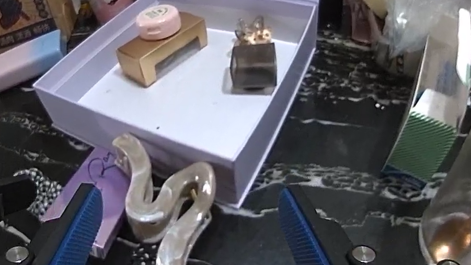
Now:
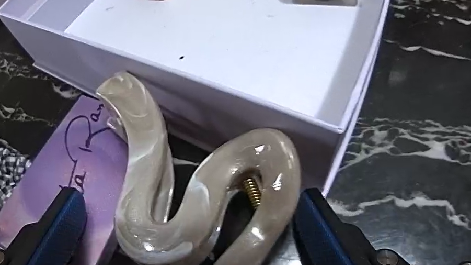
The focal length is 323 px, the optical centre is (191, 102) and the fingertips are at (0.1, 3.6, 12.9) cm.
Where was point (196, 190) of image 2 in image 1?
[165, 190]
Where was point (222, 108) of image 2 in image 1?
[182, 154]
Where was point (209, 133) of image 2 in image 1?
[173, 169]
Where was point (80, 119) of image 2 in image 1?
[96, 160]
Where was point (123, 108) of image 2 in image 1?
[128, 151]
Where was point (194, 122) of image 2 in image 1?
[164, 163]
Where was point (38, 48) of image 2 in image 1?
[59, 114]
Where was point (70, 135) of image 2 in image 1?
[91, 168]
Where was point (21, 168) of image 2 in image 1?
[54, 189]
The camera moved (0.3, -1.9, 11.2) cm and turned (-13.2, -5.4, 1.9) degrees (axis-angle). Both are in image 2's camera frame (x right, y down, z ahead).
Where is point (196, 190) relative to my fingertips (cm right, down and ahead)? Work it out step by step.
In image 1: (165, 190)
Lens distortion: small
With the camera's turn undone = (165, 190) rotated by (13.2, 5.4, -1.9) degrees = (198, 114)
Shift in y = 114 − 190 = -76 px
Pixels from centre = 114 − 102 = 12 px
Depth = (focal length × move down − pixels from centre × move ahead) ÷ shift = (323 × (-1.9) − 12 × 11.2) ÷ (-76) = (-613.7 − 134.4) ÷ (-76) = -748.1 ÷ (-76) = 9.8 cm
Right of the camera = (x − centre x) × depth ÷ focal length = (196 − 191) × 9.8 ÷ 323 = 0.2 cm
Down from the camera = (y − centre y) × depth ÷ focal length = (190 − 102) × 9.8 ÷ 323 = 2.7 cm
Offset = (right, down, depth) − fingertips = (0.2, 2.7, 9.8) − (0.1, 3.6, 12.9) = (0.1, -0.9, -3.1) cm
Would the fingertips close on that exact spot? maybe
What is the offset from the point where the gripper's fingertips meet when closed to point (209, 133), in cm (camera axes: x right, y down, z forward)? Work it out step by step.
In image 1: (173, 169)
Lens distortion: small
With the camera's turn undone = (173, 169) rotated by (13.2, 5.4, -1.9) degrees = (205, 94)
Shift in y = 94 − 133 = -39 px
Pixels from centre = 94 − 102 = -8 px
Depth = (focal length × move down − pixels from centre × move ahead) ÷ shift = (323 × (-1.9) − (-8) × 11.2) ÷ (-39) = (-613.7 − (-89.6)) ÷ (-39) = -524.1 ÷ (-39) = 13.4 cm
Right of the camera = (x − centre x) × depth ÷ focal length = (209 − 191) × 13.4 ÷ 323 = 0.7 cm
Down from the camera = (y − centre y) × depth ÷ focal length = (133 − 102) × 13.4 ÷ 323 = 1.3 cm
Offset = (right, down, depth) − fingertips = (0.7, 1.3, 13.4) − (0.1, 3.6, 12.9) = (0.6, -2.3, 0.5) cm
Would the fingertips close on that exact spot? no
